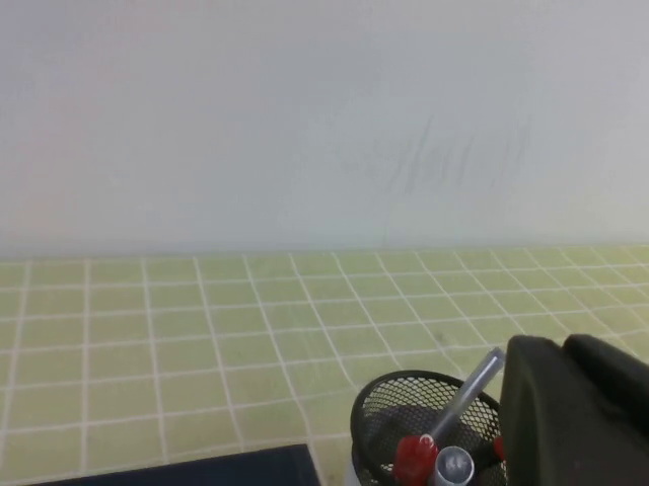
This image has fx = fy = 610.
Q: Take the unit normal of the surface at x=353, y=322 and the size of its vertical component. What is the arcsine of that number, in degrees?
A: 90
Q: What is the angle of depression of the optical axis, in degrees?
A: 30
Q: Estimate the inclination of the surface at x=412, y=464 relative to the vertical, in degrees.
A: 18
